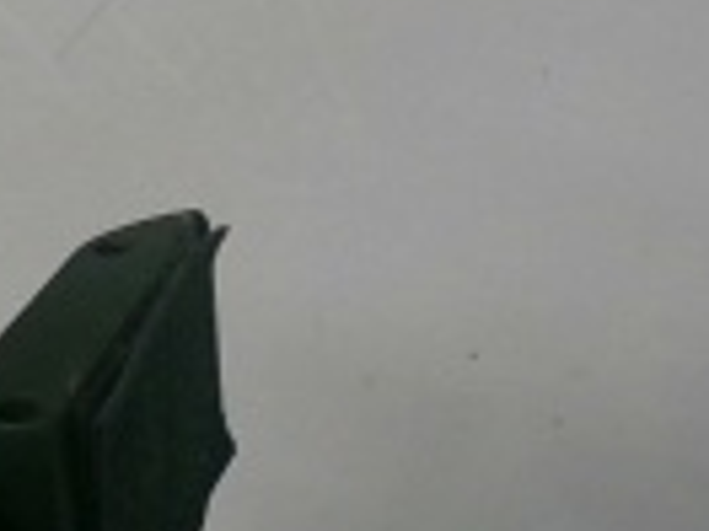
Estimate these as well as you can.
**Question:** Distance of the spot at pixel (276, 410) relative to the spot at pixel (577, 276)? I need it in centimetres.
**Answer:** 4.3 centimetres

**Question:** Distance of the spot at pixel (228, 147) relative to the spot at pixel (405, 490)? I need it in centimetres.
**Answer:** 7.0 centimetres

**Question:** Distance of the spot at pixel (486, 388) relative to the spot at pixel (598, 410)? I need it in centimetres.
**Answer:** 1.5 centimetres

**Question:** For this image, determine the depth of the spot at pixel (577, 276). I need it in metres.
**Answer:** 0.154 metres

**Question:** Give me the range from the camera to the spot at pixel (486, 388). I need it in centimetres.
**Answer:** 14.7 centimetres

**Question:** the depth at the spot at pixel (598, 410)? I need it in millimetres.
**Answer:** 141 millimetres

